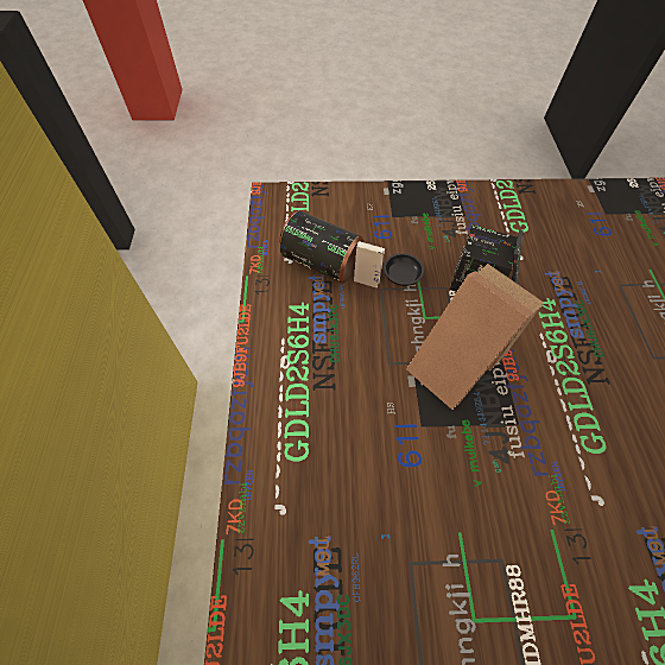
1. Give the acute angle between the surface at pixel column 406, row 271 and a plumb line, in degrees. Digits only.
90
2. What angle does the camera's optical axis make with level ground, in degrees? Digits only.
59
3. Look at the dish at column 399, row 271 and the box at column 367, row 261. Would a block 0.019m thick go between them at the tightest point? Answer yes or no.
No.
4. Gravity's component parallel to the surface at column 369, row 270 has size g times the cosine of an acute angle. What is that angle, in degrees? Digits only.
0
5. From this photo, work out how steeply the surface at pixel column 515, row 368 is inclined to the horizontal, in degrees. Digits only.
0
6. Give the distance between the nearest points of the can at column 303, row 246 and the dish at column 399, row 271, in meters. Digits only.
0.036
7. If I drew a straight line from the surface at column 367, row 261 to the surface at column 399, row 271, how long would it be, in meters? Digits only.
0.078
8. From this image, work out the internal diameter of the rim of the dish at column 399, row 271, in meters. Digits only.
0.055
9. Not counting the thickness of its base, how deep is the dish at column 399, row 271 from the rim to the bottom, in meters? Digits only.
0.010
